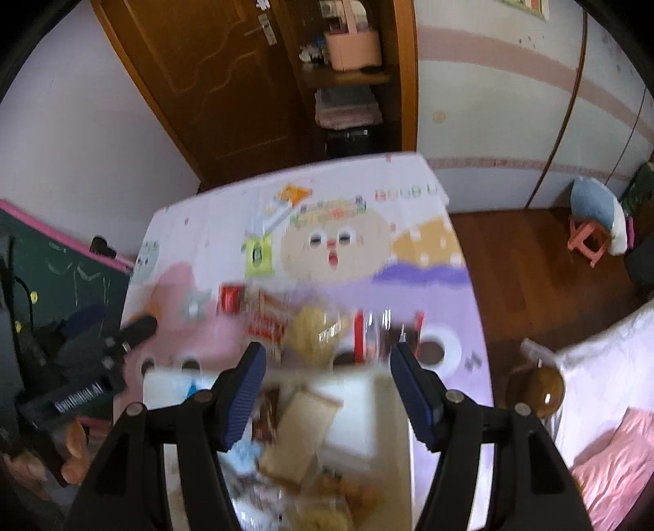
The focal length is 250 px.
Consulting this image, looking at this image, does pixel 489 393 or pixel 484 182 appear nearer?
pixel 489 393

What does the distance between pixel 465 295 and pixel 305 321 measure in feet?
0.707

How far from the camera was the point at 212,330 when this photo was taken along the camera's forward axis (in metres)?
0.354

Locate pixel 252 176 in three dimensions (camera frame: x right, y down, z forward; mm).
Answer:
(-525, -735, 1591)

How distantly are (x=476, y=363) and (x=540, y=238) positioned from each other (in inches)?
49.64

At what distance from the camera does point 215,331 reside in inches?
13.85

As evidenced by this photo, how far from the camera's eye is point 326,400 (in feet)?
0.883

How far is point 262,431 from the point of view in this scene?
23.7 centimetres

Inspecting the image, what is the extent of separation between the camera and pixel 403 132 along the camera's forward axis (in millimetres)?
711

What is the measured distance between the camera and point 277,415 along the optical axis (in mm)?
272

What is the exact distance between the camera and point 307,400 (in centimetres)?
26.7

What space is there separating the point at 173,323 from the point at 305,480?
0.327m

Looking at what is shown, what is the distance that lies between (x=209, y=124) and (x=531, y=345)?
1.796 metres

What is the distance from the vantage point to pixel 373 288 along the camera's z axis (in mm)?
333

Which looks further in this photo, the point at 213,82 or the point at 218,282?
the point at 213,82

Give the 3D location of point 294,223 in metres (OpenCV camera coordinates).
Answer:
(-0.056, -0.097, 0.409)

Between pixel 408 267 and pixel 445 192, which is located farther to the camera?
pixel 445 192
